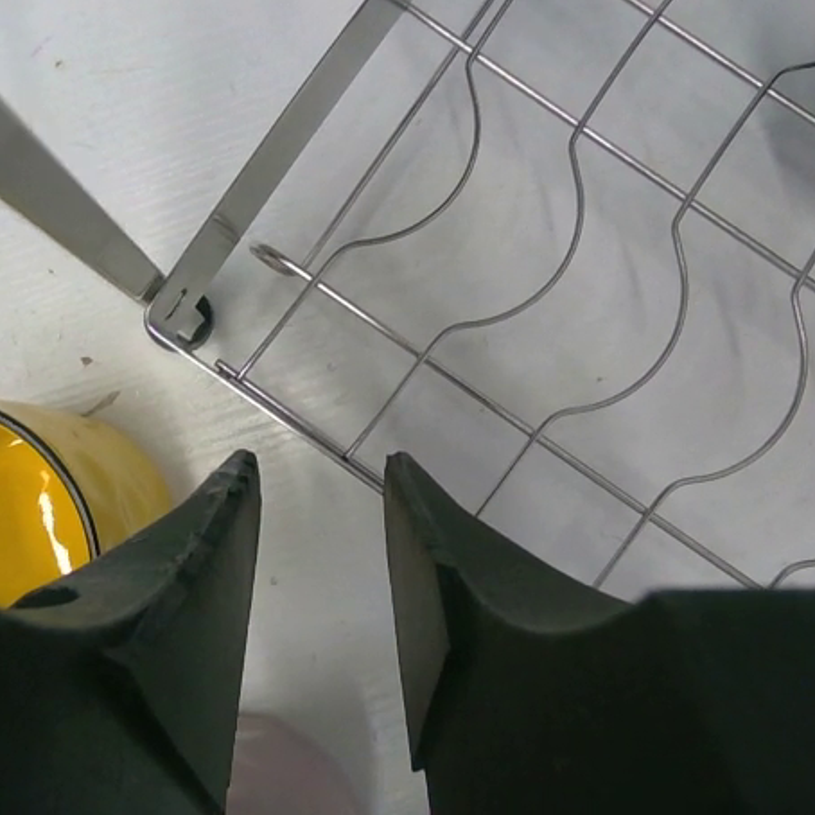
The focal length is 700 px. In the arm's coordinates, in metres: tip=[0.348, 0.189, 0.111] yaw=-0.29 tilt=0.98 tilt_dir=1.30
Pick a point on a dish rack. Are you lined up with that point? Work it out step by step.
Dish rack: at (596, 289)
Going straight down, the gripper lands at: (332, 466)
Error right in the image ≈ 0.094 m
Error up in the image ≈ 0.063 m
Image right, in the arm's axes = (cos(yaw), sin(yaw)) = (cos(-0.29), sin(-0.29)) = (0.958, -0.286)
Image up, in the arm's axes = (-sin(yaw), cos(yaw)) = (0.286, 0.958)
Move = error right × image right + error up × image up = 0.094 × (0.958, -0.286) + 0.063 × (0.286, 0.958) = (0.108, 0.033) m
New position = tip + move = (0.348, 0.189) + (0.108, 0.033) = (0.456, 0.222) m
Length of the move = √(0.108² + 0.033²) = 0.113 m
Lined up (within 0.02 m)? 0.113 ≥ 0.02, so no
